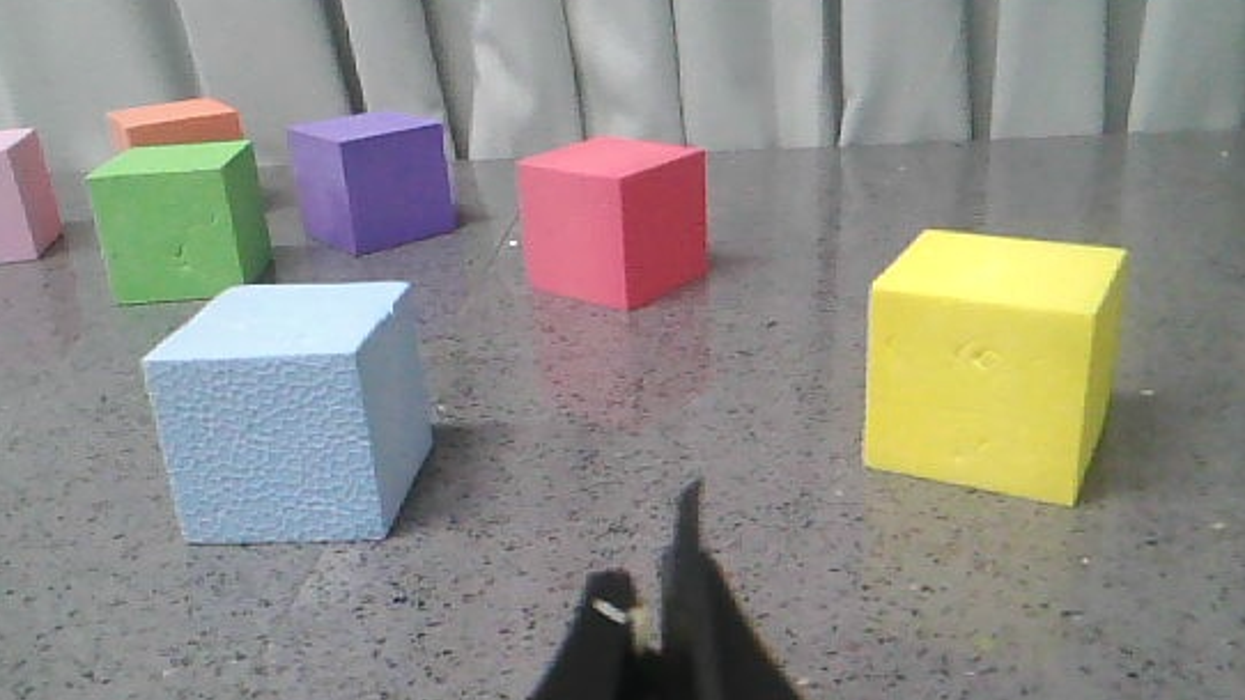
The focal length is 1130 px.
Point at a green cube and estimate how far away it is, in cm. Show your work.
Location: (175, 207)
Endpoints: (100, 234), (263, 207)
Apparent span = √((263 - 100)² + (234 - 207)²) = 165 px
Real span ≈ 7.6 cm
Depth = focal length · real span / apparent span = 1130 · 7.6 / 165 = 52.0 cm
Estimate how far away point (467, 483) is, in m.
0.36
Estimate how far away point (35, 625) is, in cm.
29.8
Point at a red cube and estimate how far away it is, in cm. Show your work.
Location: (614, 226)
Endpoints: (525, 227), (706, 219)
Apparent span = √((706 - 525)² + (227 - 219)²) = 181 px
Real span ≈ 8.2 cm
Depth = focal length · real span / apparent span = 1130 · 8.2 / 181 = 51.2 cm
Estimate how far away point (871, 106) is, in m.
0.75
